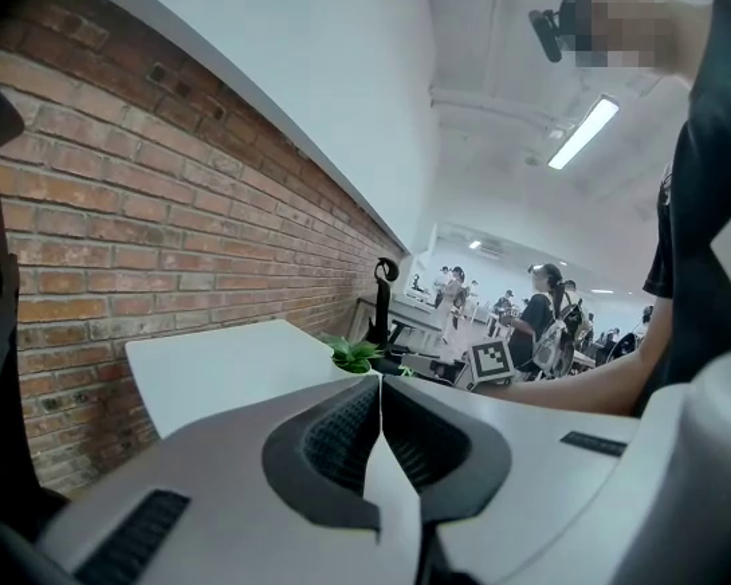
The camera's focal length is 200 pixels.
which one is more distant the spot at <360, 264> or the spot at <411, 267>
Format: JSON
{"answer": "spot at <411, 267>"}
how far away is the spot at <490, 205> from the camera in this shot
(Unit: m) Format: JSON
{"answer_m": 2.71}
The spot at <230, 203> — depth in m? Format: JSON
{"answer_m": 0.53}
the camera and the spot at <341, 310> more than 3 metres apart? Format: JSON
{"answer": false}
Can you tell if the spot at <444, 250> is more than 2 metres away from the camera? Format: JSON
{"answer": true}
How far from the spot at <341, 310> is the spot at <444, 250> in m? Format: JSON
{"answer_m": 2.94}
